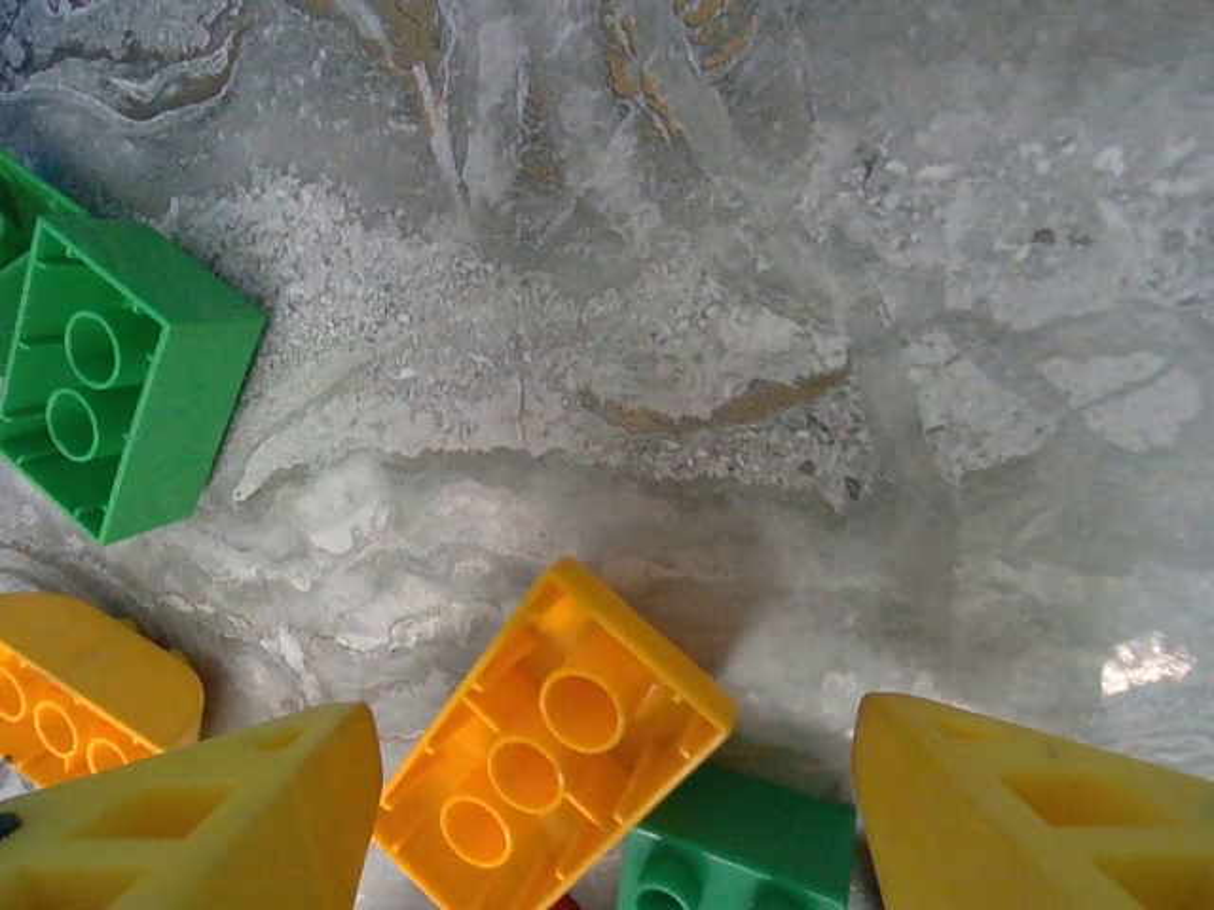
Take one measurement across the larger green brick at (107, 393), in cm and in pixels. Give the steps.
True size ≈ 5.2 cm
Opposite edges: (66, 511), (163, 238)
Apparent size = √((163 − 66)² + (511 − 238)²) = 290 px
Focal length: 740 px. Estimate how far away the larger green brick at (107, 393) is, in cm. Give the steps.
Distance = focal length × true size / apparent size = 740 × 5.2 / 290 = 13.3 cm
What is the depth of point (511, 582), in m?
0.129
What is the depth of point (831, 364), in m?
0.101
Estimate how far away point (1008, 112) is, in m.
0.087
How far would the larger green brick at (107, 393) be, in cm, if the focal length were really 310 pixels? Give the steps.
Distance = focal length × true size / apparent size = 310 × 5.2 / 290 = 5.6 cm
